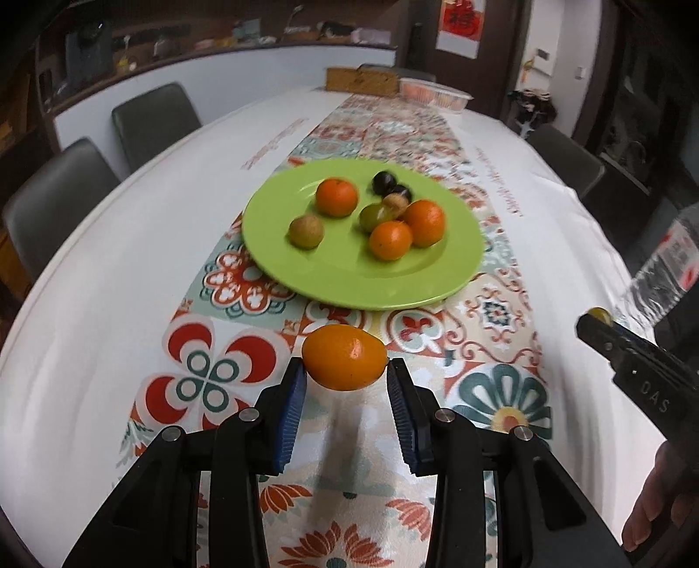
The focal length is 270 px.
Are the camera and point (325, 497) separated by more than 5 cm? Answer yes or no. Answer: Yes
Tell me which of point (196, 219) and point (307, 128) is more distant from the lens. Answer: point (307, 128)
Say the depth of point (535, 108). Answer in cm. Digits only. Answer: 117.2
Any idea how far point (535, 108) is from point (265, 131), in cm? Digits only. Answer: 195.1
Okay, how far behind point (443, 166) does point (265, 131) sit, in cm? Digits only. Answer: 6.1
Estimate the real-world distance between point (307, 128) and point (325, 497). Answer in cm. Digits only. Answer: 53.7
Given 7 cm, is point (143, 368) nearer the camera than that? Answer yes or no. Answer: No
